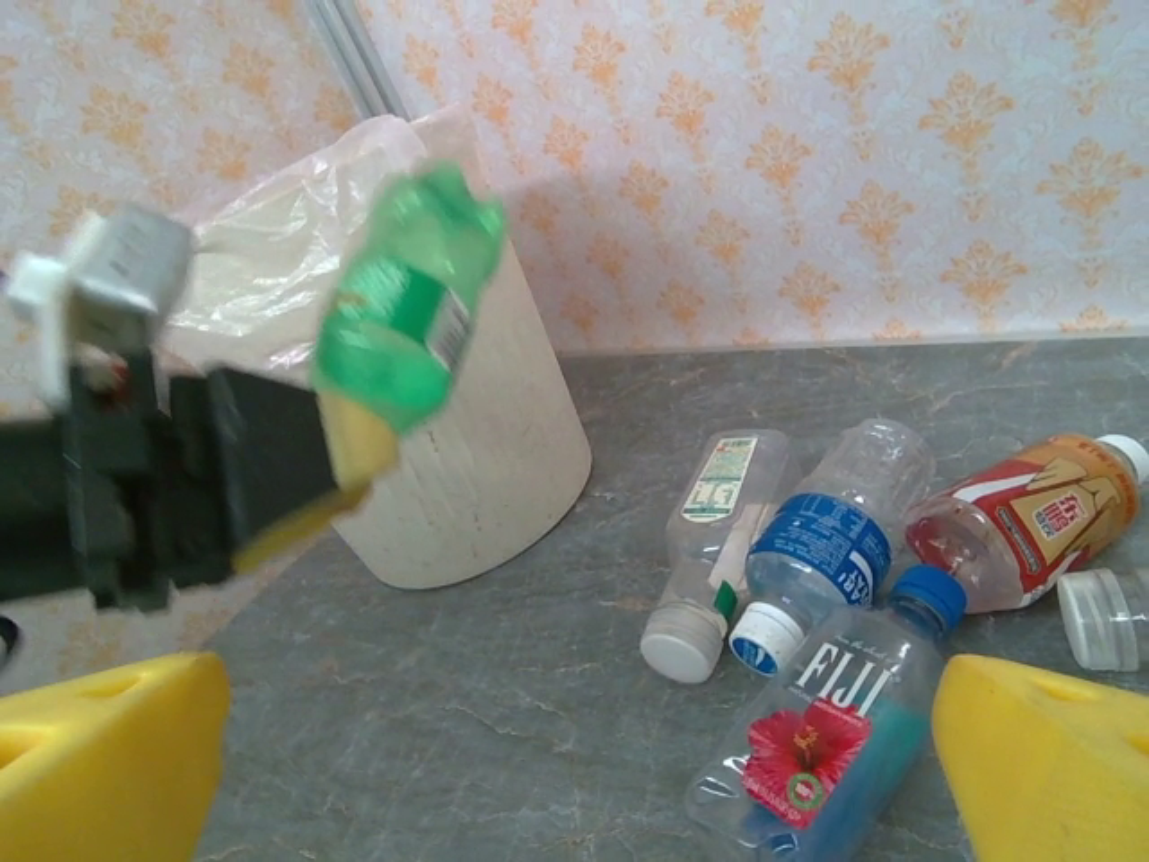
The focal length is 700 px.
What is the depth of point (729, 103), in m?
0.583
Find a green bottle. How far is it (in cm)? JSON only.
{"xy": [397, 324], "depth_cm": 26.5}
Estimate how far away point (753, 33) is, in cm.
54.1
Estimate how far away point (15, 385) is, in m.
0.569
